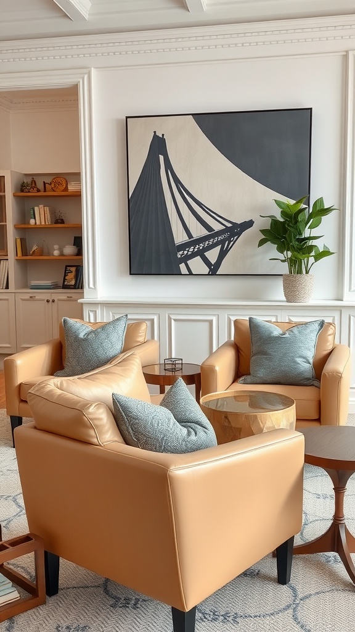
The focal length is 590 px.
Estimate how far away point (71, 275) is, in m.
6.418
